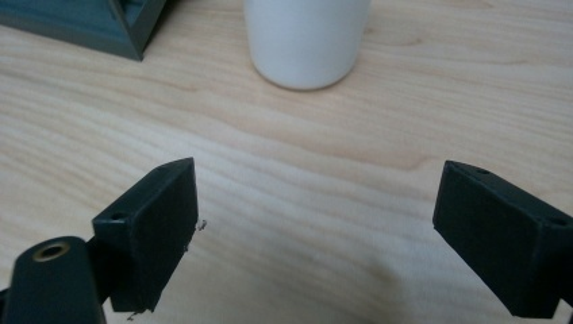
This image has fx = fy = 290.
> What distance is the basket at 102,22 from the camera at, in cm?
about 18.5 centimeters
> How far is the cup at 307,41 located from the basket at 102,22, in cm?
about 13.8 centimeters
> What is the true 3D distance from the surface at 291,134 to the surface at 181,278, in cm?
about 8.5 centimeters
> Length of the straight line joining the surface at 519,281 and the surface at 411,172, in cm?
about 8.1 centimeters
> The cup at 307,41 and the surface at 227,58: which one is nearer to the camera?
the cup at 307,41
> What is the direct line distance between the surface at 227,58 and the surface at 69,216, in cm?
about 12.4 centimeters
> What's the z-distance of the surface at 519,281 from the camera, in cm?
about 6.5 centimeters
